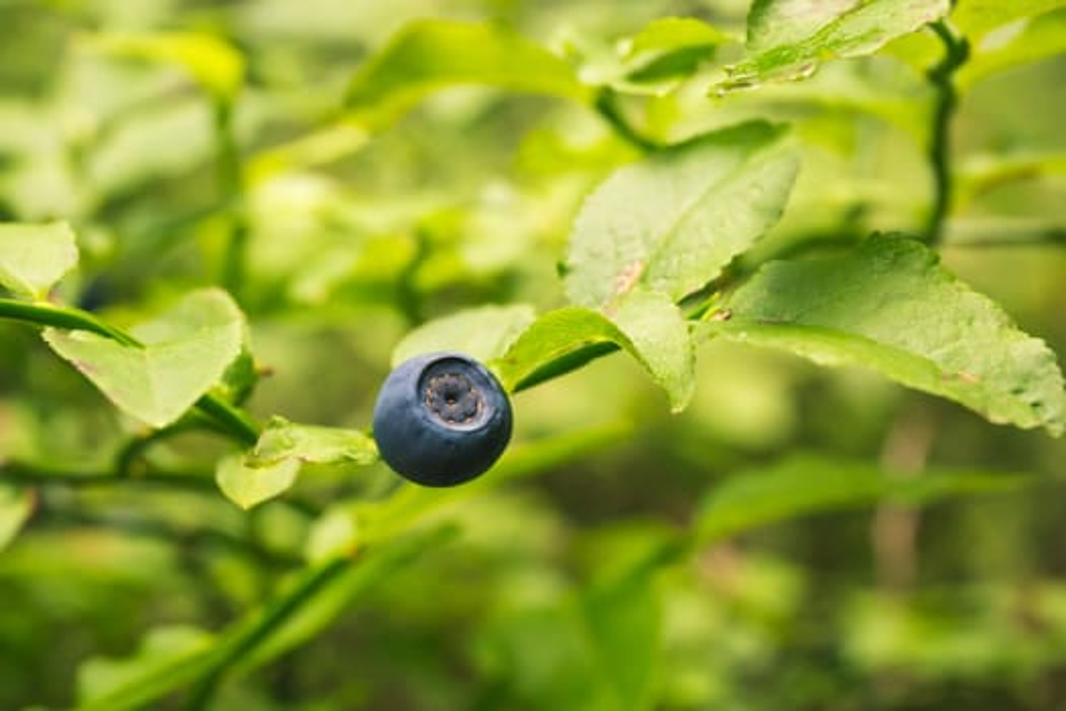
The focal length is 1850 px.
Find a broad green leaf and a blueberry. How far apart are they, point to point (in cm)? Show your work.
Broad green leaf: at (902, 330), depth ≈ 9.9 cm
Blueberry: at (441, 419), depth ≈ 9.8 cm
Gap in the image plane ≈ 2.5 cm
Depth gap = 9.9 − 9.8 = 0.1 cm
Total distance = √(gap in the image plane² + depth gap²) = √(2.5² + 0.1²) = 2.5 cm
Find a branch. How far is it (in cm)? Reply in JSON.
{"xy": [943, 126], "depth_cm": 13.0}
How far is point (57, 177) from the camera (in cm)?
17.3
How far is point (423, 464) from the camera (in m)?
0.10
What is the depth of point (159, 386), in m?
0.09
